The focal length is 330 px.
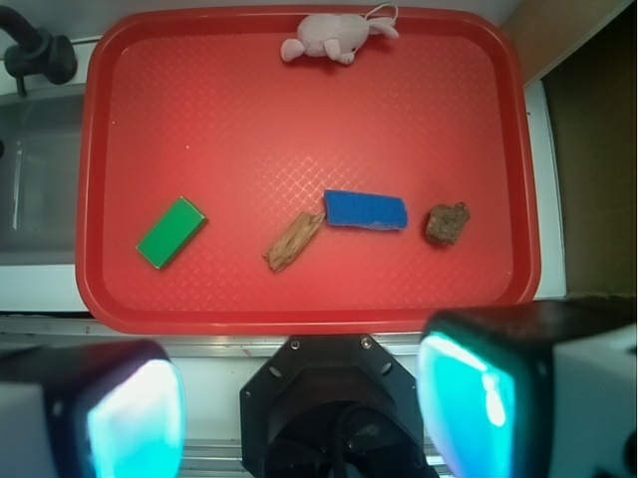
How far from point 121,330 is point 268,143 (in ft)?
0.709

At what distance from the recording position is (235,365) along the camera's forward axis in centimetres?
30.3

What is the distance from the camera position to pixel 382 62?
322 millimetres

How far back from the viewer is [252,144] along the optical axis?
312 mm

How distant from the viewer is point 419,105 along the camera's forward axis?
31.9 centimetres

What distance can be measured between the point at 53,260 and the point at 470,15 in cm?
48.4

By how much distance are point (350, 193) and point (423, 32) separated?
0.624ft

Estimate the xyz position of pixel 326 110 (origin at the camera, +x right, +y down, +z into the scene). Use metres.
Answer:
(0.023, -0.130, 0.317)

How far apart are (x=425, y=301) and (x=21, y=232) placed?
40.4 cm

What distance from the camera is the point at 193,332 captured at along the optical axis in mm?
281

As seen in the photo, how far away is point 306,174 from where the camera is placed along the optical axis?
0.310m

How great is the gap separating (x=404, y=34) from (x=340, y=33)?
0.250ft

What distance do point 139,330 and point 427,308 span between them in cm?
25.9

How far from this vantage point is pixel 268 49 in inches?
12.63

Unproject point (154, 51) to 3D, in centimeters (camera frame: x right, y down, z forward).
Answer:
(-15.1, -19.5, 31.8)

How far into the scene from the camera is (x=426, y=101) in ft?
1.047

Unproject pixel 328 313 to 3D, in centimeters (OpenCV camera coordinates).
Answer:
(2.3, 6.2, 29.5)

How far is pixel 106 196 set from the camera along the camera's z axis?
1.000 feet
